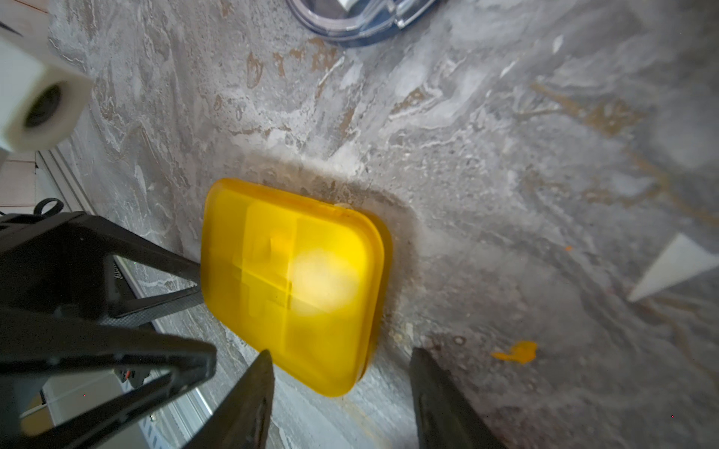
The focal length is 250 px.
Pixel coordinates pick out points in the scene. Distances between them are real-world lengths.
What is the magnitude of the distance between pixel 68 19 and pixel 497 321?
456 mm

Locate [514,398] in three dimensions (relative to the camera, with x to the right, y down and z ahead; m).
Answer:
(0.057, 0.055, 0.084)

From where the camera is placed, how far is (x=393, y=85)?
0.312ft

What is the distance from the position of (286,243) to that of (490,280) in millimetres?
74

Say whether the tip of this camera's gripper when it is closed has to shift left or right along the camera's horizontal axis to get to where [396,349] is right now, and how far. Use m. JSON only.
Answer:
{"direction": "right", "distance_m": 0.021}

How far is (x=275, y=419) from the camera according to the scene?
148 mm

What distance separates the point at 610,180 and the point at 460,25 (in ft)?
0.203

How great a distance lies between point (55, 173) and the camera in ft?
1.133

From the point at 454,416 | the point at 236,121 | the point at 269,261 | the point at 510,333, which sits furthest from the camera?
the point at 236,121

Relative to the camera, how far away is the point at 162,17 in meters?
0.172

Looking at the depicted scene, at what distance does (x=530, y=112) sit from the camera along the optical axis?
0.246ft

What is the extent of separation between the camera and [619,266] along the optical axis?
2.68 inches

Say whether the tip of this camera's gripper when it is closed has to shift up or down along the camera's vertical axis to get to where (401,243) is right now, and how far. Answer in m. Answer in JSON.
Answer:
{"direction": "up", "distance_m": 0.043}

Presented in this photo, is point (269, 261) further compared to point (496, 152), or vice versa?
point (269, 261)

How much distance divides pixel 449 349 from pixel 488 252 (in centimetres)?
3.7

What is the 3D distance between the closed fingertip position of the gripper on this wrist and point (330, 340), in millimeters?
12

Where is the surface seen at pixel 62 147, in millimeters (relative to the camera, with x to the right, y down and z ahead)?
(-358, -87, 318)

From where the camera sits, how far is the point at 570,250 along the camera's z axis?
73 millimetres

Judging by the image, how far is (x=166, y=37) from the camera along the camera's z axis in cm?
17.3

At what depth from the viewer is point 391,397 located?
10.7 centimetres

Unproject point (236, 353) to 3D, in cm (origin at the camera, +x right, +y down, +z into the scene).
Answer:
(-7.0, 8.0, 16.3)

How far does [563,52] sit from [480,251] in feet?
0.188

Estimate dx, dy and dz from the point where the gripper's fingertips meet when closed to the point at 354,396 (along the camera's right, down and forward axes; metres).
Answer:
(0.004, 0.025, 0.022)

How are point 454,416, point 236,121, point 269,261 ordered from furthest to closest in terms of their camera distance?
point 236,121, point 269,261, point 454,416

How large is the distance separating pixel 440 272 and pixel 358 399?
0.229ft

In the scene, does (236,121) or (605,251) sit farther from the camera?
(236,121)
